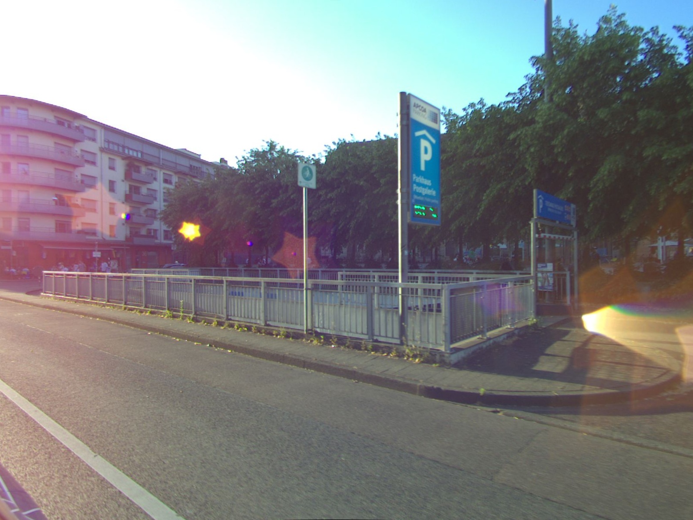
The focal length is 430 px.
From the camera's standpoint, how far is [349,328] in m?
12.2

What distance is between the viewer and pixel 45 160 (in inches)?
1773

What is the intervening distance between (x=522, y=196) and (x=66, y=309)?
15.5m

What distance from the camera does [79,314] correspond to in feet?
42.0

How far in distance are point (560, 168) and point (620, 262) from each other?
351cm

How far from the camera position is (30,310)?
14.9 metres

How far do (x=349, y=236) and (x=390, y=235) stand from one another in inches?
80.1

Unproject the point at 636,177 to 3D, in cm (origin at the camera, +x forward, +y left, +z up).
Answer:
(1191, -789, 219)

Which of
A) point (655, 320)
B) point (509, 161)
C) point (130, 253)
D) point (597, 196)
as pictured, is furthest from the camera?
point (130, 253)

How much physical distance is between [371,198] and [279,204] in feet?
20.6

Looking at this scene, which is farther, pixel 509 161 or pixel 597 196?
pixel 509 161

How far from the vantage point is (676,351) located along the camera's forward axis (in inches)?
266

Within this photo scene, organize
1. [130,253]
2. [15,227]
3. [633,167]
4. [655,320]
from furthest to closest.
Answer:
[130,253], [15,227], [633,167], [655,320]

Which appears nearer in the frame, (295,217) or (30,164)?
(295,217)

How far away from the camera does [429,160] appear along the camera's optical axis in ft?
24.1

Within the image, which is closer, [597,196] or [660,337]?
[660,337]

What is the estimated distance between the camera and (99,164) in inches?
2080

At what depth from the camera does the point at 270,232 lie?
25492 mm

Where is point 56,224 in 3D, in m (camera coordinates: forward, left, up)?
(47.70, 32.42, 3.88)

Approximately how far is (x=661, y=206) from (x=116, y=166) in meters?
59.2

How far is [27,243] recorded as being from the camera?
4440 cm

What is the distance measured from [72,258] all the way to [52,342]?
157 ft

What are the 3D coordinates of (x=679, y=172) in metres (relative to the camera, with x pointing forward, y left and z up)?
(10.29, -7.81, 1.99)
